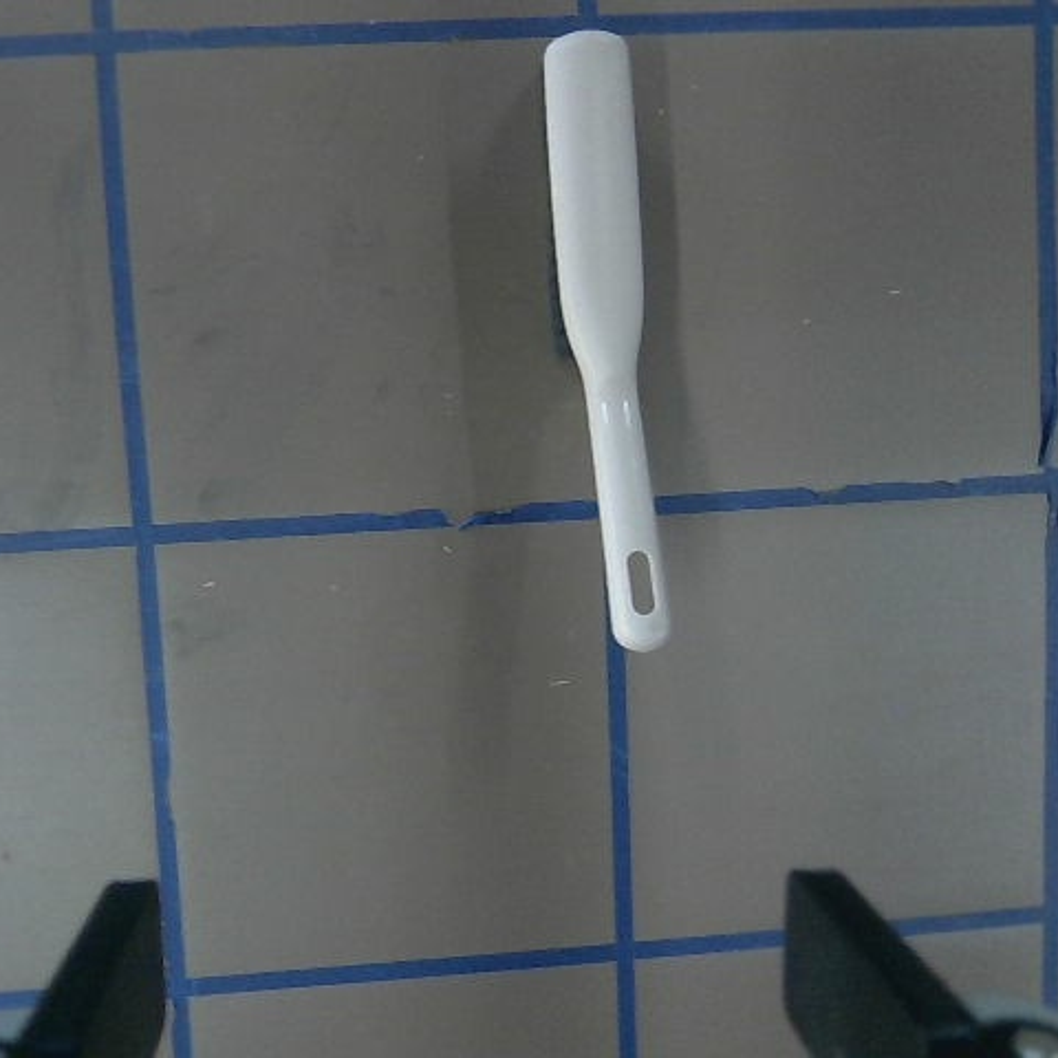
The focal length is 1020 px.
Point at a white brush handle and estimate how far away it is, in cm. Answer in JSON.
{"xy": [587, 65], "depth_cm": 45.0}
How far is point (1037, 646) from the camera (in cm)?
53.8
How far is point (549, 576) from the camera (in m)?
0.523
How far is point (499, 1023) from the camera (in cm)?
54.3
